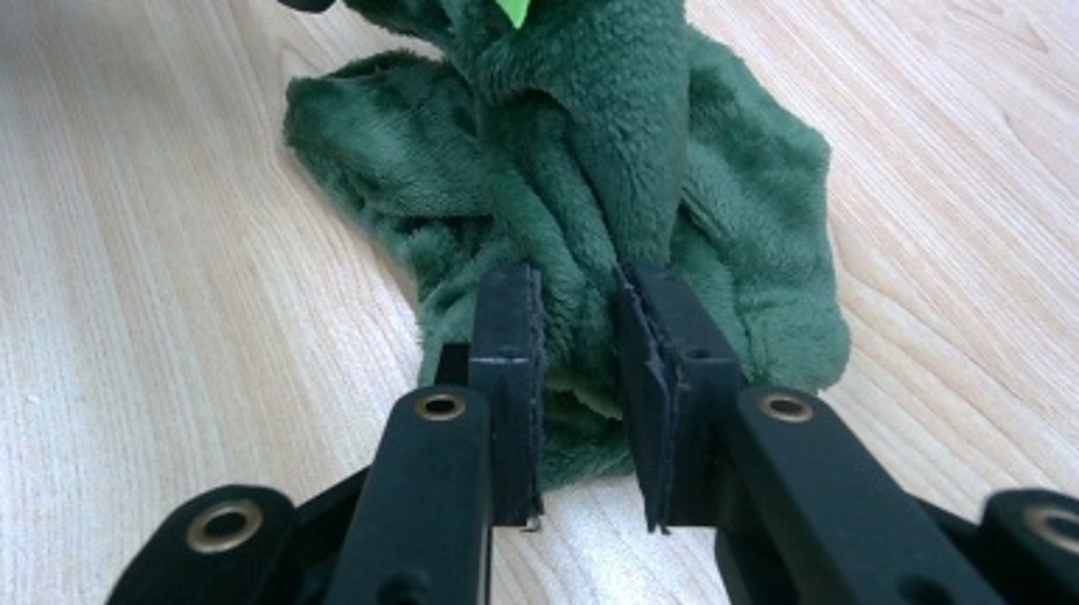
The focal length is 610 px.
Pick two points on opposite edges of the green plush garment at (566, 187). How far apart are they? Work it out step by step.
True size ~ 10.4 cm
Opposite edges: (414, 273), (753, 82)
Apparent size = sqrt((753 - 414)**2 + (273 - 82)**2) = 389 px
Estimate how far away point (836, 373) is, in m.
0.136
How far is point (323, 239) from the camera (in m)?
0.185
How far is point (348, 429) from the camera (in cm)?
15.8
